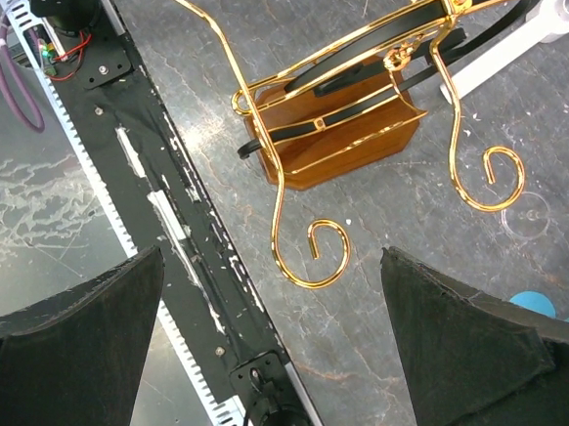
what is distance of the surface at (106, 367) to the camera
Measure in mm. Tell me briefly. Roughly 98 millimetres.
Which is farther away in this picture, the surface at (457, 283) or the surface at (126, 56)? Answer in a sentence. The surface at (126, 56) lies farther out.
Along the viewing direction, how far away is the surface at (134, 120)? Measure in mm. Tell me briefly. 492 millimetres or so.
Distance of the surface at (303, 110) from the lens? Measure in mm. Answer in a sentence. The depth is 489 millimetres.
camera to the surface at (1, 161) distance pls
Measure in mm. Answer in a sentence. The surface at (1, 161) sits about 480 millimetres away.
